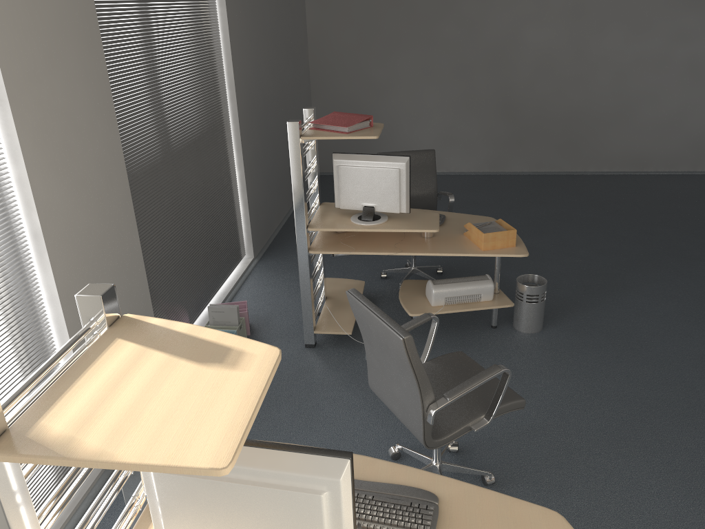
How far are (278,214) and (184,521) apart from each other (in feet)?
17.2

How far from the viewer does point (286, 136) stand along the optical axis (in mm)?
6833

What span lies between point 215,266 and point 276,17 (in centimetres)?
296

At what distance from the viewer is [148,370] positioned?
1.37m

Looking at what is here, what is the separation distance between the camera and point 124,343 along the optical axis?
1.48 meters

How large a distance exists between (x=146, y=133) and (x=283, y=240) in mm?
2632

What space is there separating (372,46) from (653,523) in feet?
21.1

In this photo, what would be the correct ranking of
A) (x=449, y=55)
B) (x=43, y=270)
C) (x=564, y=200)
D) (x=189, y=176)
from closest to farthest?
1. (x=43, y=270)
2. (x=189, y=176)
3. (x=564, y=200)
4. (x=449, y=55)

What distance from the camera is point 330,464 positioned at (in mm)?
1329

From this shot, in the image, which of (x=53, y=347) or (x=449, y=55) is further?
(x=449, y=55)

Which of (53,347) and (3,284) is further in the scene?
(53,347)

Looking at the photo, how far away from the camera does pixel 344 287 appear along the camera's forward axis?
4820mm

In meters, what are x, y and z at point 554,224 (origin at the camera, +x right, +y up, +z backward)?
(2.10, 0.42, -6.34)

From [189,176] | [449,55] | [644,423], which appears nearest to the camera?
[644,423]

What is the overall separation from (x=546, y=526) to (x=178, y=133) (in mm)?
3359

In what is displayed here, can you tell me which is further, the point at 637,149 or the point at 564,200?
the point at 637,149

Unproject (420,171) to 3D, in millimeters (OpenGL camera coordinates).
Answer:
(565, 772, -5087)

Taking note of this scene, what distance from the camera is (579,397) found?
3.63 meters

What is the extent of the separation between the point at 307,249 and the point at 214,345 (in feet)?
8.27

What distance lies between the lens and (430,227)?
3.83m

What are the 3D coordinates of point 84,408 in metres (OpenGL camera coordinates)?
(-0.55, -0.29, -1.25)

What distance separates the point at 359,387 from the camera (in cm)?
381

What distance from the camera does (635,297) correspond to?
4778 mm
